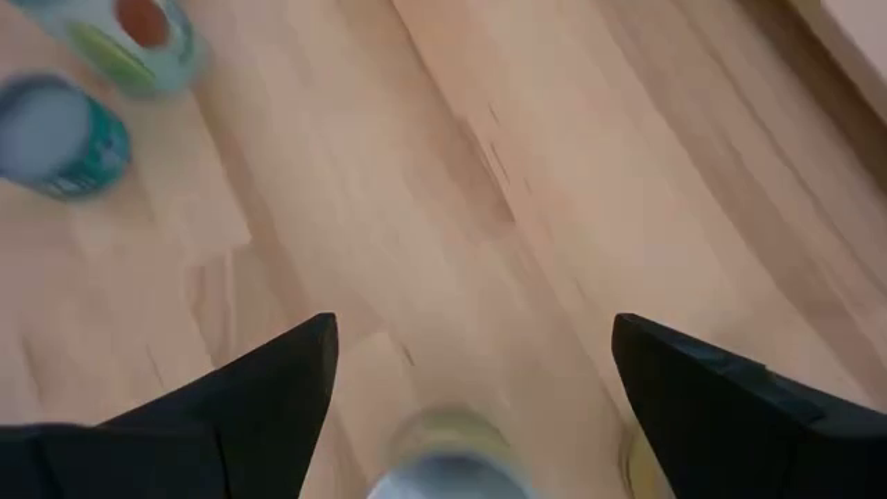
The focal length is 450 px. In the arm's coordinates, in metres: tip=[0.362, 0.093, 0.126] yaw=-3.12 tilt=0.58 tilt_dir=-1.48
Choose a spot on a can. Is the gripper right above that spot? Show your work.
Can: at (65, 153)
Going straight down, the gripper lands at: (471, 342)
Gap right in the image ≈ -0.218 m
Gap up in the image ≈ 0.098 m
Image right, in the arm's axes = (cos(yaw), sin(yaw)) = (cos(-3.12), sin(-3.12)) = (-1.000, -0.022)
Image up, in the arm's axes = (-sin(yaw), cos(yaw)) = (0.022, -1.000)
Move = gap right × image right + gap up × image up = -0.218 × (-1.000, -0.022) + 0.098 × (0.022, -1.000) = (0.220, -0.093) m
Target = tip + move = (0.362, 0.093) + (0.220, -0.093) = (0.582, 0.000) m
Length of the move = √(0.220² + (-0.093)²) = 0.239 m
Lined up (within 0.02 m)? 0.239 ≥ 0.02, so no
